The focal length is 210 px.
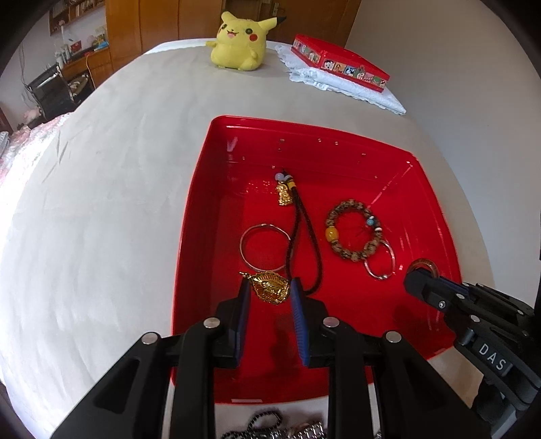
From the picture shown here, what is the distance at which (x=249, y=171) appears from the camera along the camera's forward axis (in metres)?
0.233

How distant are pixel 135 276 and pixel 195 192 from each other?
0.331 ft

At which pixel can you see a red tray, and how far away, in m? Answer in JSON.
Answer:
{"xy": [203, 176], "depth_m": 0.157}

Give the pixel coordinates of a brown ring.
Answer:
(423, 265)

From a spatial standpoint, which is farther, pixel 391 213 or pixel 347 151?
pixel 391 213

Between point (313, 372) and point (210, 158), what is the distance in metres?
0.211

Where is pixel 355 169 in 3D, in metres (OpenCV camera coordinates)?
(0.108, -0.078, 0.242)

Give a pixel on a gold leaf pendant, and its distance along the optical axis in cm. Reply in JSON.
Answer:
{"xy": [269, 287], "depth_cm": 12.2}

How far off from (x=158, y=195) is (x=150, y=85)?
12.91 inches

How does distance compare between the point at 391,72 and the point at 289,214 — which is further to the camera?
the point at 391,72

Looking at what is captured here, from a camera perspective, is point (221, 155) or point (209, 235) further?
point (221, 155)

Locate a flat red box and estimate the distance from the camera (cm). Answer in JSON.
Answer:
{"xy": [338, 62], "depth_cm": 37.5}

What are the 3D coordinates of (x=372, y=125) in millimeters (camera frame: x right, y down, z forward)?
(211, -217, 354)

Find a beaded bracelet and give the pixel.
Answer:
[352,230]

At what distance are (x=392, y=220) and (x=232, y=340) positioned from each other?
24.8 cm

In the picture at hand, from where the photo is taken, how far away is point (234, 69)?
1.252ft

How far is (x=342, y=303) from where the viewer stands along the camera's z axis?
18.2 centimetres

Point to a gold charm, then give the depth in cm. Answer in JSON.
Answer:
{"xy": [284, 194], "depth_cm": 22.0}

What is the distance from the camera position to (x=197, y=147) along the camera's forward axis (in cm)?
23.9

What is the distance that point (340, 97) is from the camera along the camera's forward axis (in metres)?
0.391

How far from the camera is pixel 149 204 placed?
0.193 meters

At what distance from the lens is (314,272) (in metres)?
0.192

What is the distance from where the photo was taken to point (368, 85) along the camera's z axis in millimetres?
440
